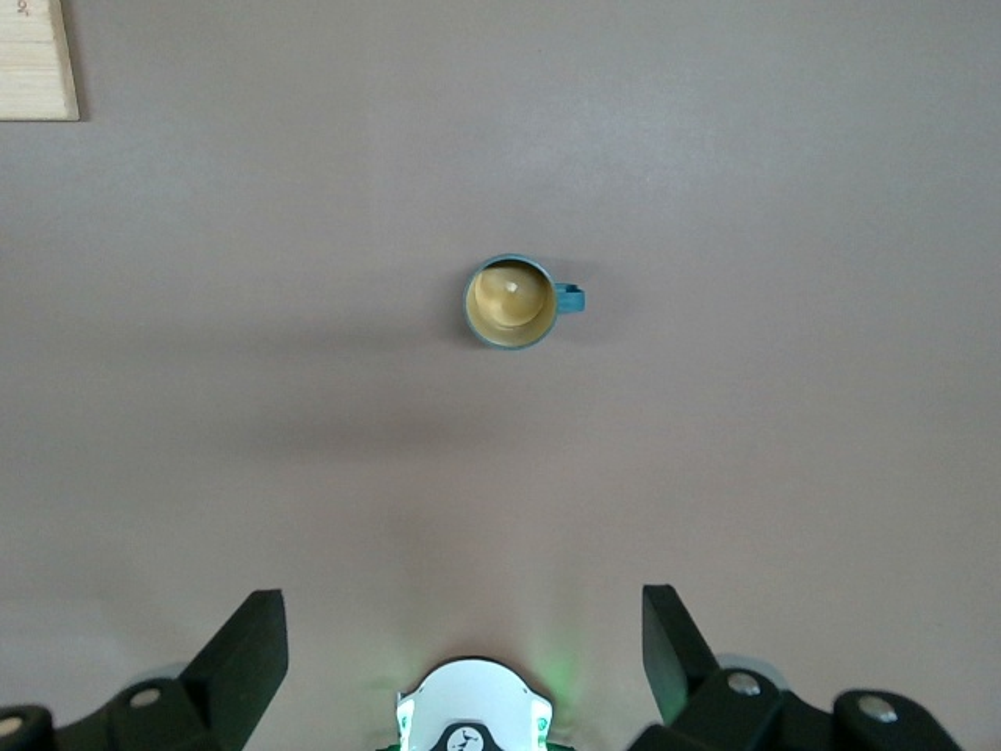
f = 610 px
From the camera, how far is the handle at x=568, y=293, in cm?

Approximately 57.7 cm.

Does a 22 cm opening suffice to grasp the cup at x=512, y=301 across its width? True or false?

true

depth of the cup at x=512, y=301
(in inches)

23.9 in.

